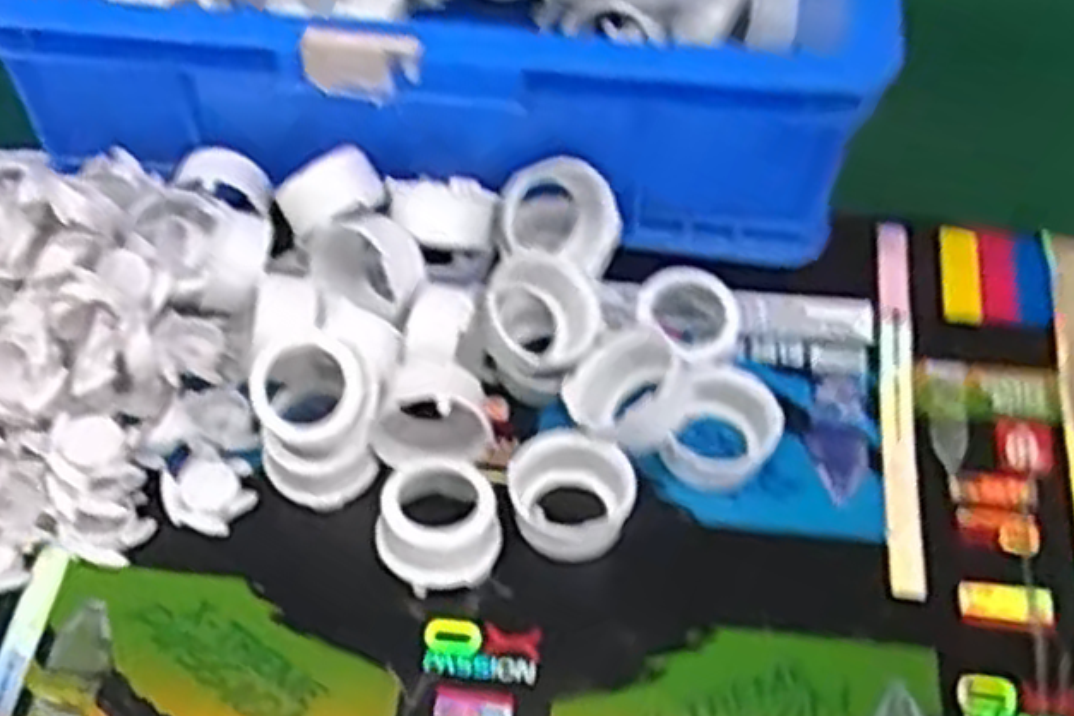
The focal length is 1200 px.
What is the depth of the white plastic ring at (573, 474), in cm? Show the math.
Opposite edges: (571, 428), (571, 563)
True size: about 5.9 cm
Apparent size = 563 - 428 = 135 px
Distance from the camera = focal length * true size / apparent size = 1200 * 5.9 / 135 = 52.4 cm
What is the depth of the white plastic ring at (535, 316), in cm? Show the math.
Opposite edges: (540, 253), (540, 379)
True size: about 5.7 cm
Apparent size = 379 - 253 = 126 px
Distance from the camera = focal length * true size / apparent size = 1200 * 5.7 / 126 = 54.3 cm
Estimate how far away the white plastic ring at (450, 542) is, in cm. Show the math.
Opposite edges: (438, 456), (438, 592)
True size: about 5.8 cm
Apparent size = 592 - 456 = 136 px
Distance from the camera = focal length * true size / apparent size = 1200 * 5.8 / 136 = 51.2 cm
